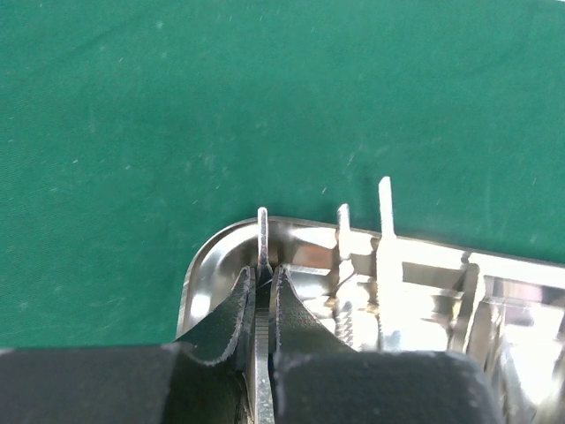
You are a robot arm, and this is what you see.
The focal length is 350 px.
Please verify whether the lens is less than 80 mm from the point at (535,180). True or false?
False.
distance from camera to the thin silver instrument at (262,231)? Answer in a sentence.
It's roughly 141 mm from the lens.
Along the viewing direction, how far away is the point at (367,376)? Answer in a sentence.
Its depth is about 32 mm.
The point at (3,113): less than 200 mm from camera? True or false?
True.
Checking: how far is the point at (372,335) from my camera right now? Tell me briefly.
Estimated at 155 mm.
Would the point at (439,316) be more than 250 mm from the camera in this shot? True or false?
False.
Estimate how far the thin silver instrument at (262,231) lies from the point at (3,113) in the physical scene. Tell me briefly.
Looks like 115 mm.
